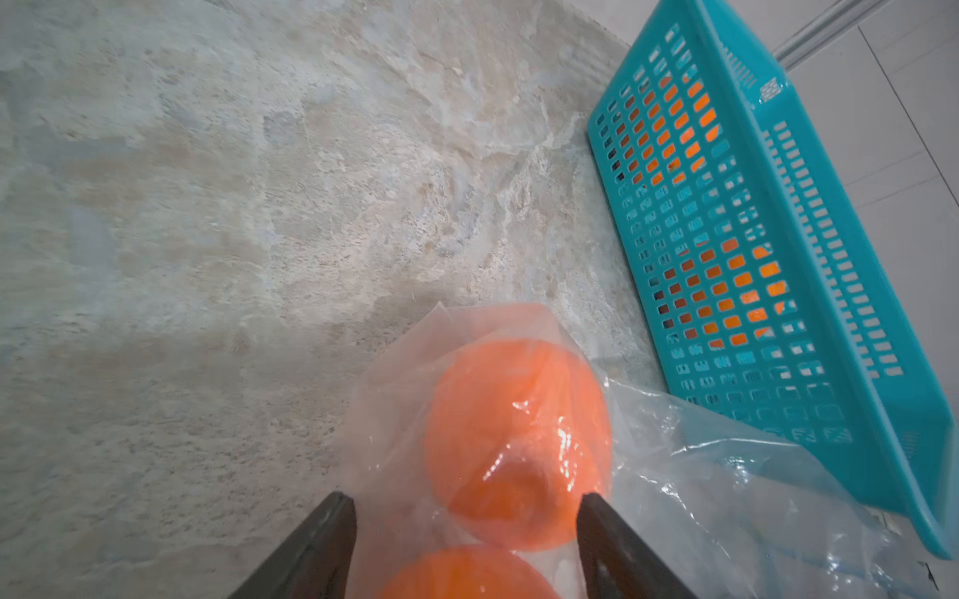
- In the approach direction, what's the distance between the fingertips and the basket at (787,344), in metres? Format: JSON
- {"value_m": 0.095}
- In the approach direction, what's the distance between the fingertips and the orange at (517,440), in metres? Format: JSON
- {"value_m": 0.015}
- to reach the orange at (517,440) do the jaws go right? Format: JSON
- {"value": true}
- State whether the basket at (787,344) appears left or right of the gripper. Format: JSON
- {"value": "right"}
